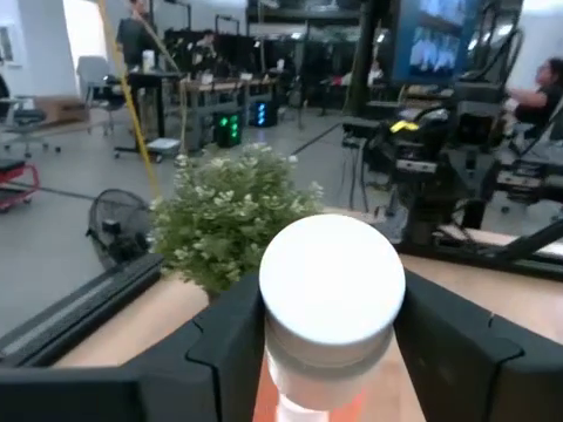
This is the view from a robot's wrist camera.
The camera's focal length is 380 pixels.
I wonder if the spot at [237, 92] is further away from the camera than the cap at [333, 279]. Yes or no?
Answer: yes
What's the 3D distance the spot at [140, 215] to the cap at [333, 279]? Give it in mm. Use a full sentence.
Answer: The vector from the spot at [140, 215] to the cap at [333, 279] has a length of 1830 millimeters.
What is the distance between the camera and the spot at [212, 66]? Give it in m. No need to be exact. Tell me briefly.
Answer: The spot at [212, 66] is at a depth of 4.37 meters.
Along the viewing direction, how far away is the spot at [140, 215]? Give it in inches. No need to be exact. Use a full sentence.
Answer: The spot at [140, 215] lies at roughly 70 inches from the camera.
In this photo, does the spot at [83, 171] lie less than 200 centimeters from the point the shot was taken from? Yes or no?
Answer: no
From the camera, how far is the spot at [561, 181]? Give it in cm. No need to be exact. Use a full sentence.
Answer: The distance from the camera to the spot at [561, 181] is 95 centimeters.
